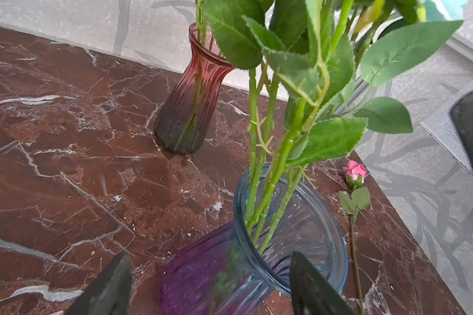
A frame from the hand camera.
[request] Relative to the photo, should the purple vase at pixel (218,279) be pushed down or up so it arrives at the reddish vase at pixel (182,122)?
A: up
B: down
[reply] A
[request] Is the purple vase at pixel (218,279) left of the robot's gripper in this frame?
A: No
B: Yes
[reply] A
[request] Does the gripper lie to the right of the reddish vase at pixel (182,122) in the frame?
A: Yes
B: No
[reply] A
[request] depth check: moving the reddish vase at pixel (182,122) to the purple vase at pixel (218,279), does it go closer to the camera or farther from it?
A: farther
B: closer
[reply] B
